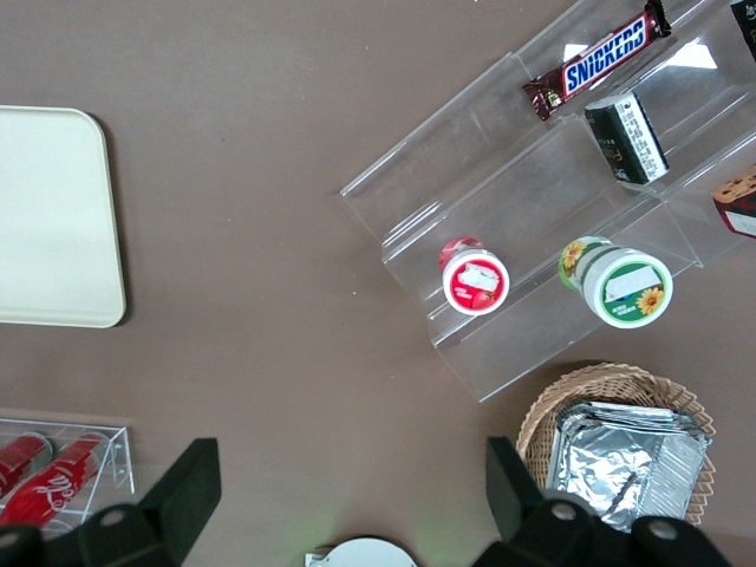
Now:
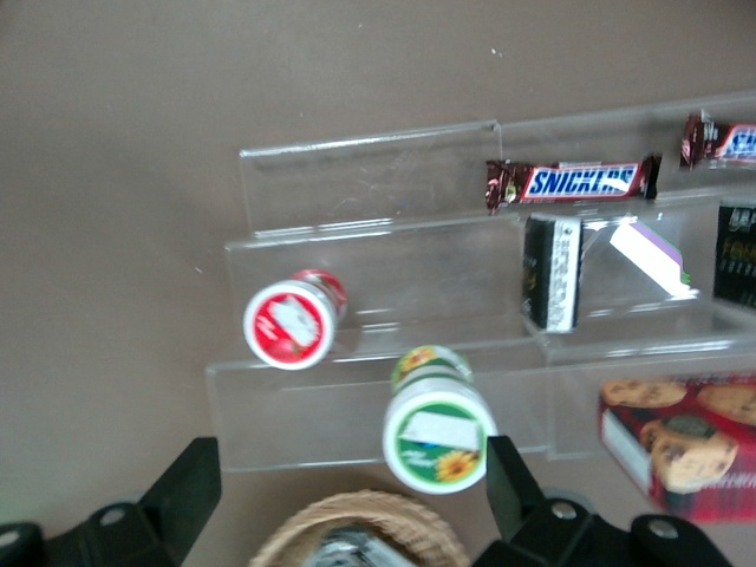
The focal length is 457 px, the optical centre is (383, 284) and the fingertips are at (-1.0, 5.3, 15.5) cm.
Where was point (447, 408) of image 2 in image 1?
[625, 268]
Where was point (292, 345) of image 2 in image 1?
[485, 294]
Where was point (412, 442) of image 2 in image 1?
[615, 301]
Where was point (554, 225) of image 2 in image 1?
[615, 106]
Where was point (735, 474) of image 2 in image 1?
out of view
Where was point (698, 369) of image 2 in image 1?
out of view
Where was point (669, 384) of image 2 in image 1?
out of view
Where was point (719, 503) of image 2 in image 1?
out of view
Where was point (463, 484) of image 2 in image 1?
[661, 309]
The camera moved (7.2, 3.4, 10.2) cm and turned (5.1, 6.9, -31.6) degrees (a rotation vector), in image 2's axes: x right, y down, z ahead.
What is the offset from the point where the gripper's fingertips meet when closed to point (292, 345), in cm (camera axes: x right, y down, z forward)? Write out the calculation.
Same point in image 1: (485, 294)
Lens distortion: small
Without the rotation = (485, 294) rotated by (-5.1, -6.9, 31.6) degrees = (401, 369)
Shift in x = 401 - 292 = 109 px
Pixels from centre = 401 - 383 = 18 px
Depth = (focal length * move right - pixels from centre * move ahead) / shift = (457 * 7.2 - 18 * 10.2) / 109 = (3290.4 - 183.6) / 109 = 3106.8 / 109 = 28.5 cm
Right of the camera = (x - centre x) * depth / focal length = (292 - 383) * 28.5 / 457 = -5.7 cm
Down from the camera = (y - centre y) * depth / focal length = (345 - 284) * 28.5 / 457 = 3.8 cm
From the fingertips = (right, down, depth) - fingertips = (-5.7, 3.8, 28.5) - (-1.0, 5.3, 15.5) = (-4.7, -1.5, 13.0) cm
Is that point where the fingertips would close? no
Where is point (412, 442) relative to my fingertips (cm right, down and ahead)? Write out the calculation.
Same point in image 1: (615, 301)
Lens distortion: small
Without the rotation = (615, 301) rotated by (-5.1, -6.9, 31.6) degrees = (504, 440)
Shift in x = 504 - 412 = 92 px
Pixels from centre = 504 - 383 = 121 px
Depth = (focal length * move right - pixels from centre * move ahead) / shift = (457 * 7.2 - 121 * 10.2) / 92 = (3290.4 - 1234.2) / 92 = 2056.2 / 92 = 22.3 cm
Right of the camera = (x - centre x) * depth / focal length = (412 - 383) * 22.3 / 457 = 1.4 cm
Down from the camera = (y - centre y) * depth / focal length = (442 - 284) * 22.3 / 457 = 7.7 cm
From the fingertips = (right, down, depth) - fingertips = (1.4, 7.7, 22.3) - (-1.0, 5.3, 15.5) = (2.4, 2.4, 6.8) cm
Is that point where the fingertips would close? no
